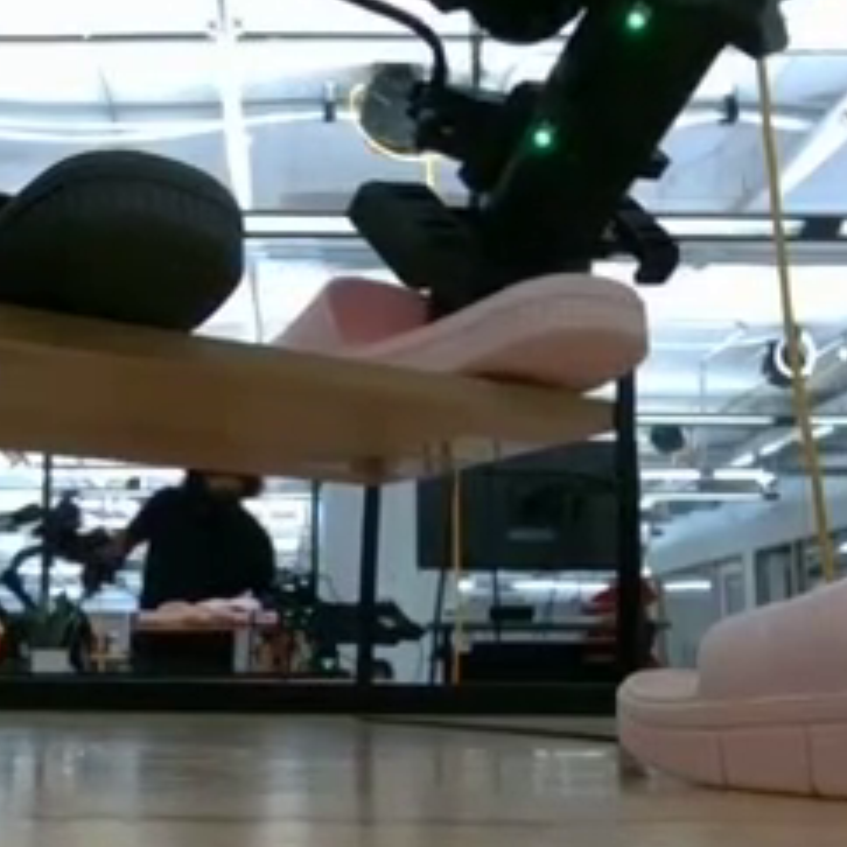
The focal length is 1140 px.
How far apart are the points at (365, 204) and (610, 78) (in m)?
0.109
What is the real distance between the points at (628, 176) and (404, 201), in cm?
9.8
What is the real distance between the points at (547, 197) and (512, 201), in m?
0.017
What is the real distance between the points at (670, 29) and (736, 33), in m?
0.024
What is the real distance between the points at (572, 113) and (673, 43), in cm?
4.6
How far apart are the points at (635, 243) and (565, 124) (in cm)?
9.7
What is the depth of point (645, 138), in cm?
47.5
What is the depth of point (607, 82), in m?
0.459
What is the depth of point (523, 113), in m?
0.497
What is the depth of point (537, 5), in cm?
47.8
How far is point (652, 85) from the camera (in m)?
0.456
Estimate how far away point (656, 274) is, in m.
0.557
